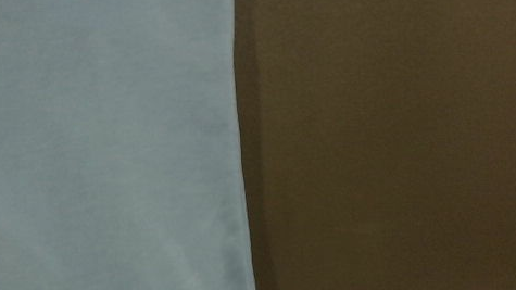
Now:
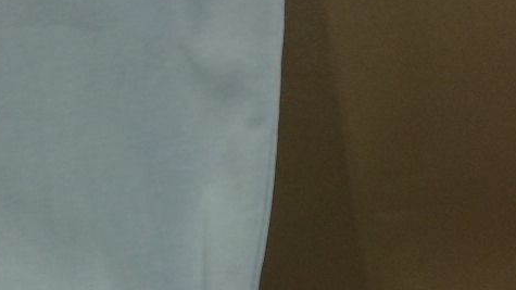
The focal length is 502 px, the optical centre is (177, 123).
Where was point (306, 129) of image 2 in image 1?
[264, 131]
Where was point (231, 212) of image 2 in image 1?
[179, 227]
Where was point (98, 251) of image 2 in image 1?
[24, 274]
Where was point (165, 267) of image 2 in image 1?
out of view
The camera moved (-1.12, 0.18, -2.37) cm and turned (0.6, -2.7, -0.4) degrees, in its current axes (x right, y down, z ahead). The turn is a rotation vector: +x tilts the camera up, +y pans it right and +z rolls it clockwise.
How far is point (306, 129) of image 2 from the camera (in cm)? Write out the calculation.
Match in image 1: (264, 131)
Lens distortion: small
With the camera's turn undone = (264, 131) rotated by (-0.6, 2.7, 0.4) degrees = (289, 137)
Shift in x = 289 - 306 = -17 px
Pixels from centre = 289 - 177 = 112 px
Depth = (focal length · move right - pixels from centre · move ahead) / shift = (502 · (-1.12) - 112 · (-2.37)) / (-17) = (-562.24 - (-265.44)) / (-17) = -296.8 / (-17) = 17.5 cm
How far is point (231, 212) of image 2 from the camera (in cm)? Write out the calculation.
Match in image 1: (179, 227)
Lens distortion: small
With the camera's turn undone = (179, 227) rotated by (-0.6, 2.7, 0.4) degrees = (202, 233)
Shift in x = 202 - 231 = -29 px
Pixels from centre = 202 - 177 = 25 px
Depth = (focal length · move right - pixels from centre · move ahead) / shift = (502 · (-1.12) - 25 · (-2.37)) / (-29) = (-562.24 - (-59.25)) / (-29) = -502.99 / (-29) = 17.3 cm
